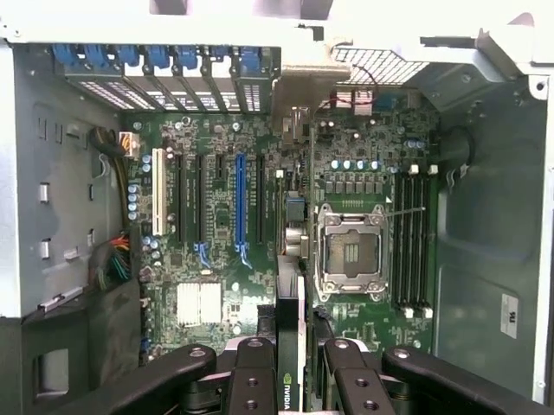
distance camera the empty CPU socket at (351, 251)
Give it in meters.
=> 0.36 meters.
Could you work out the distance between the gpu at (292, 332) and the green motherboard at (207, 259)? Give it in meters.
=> 0.24 meters.
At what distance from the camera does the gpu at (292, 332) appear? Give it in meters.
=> 0.12 meters.
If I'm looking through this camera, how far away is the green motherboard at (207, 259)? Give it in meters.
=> 0.35 meters.
